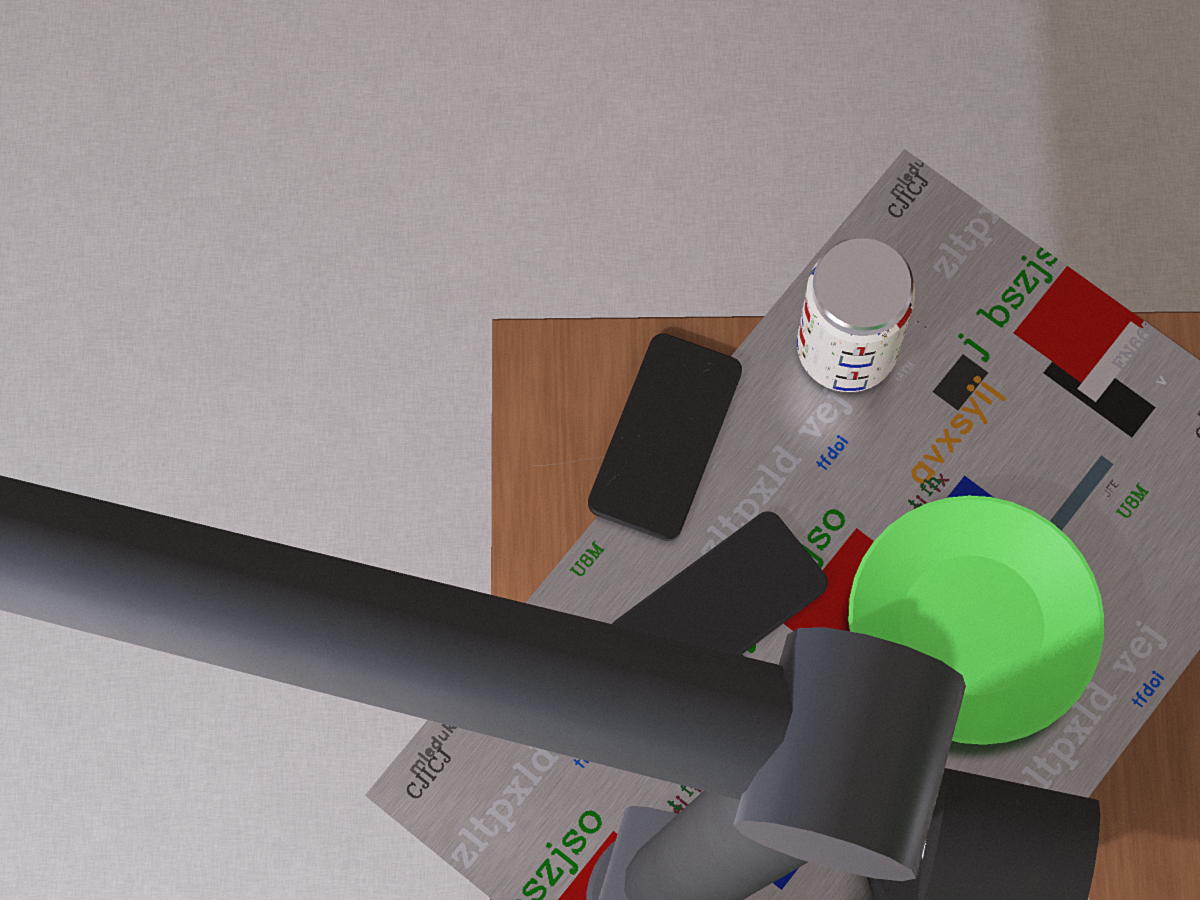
deeper of point <935, 704> and the plate @ <987, 609> - the plate @ <987, 609>
deeper of the jar @ <855, 314> and point <551, 167> - point <551, 167>
deeper of the phone @ <734, 590> and point <395, 165> - point <395, 165>
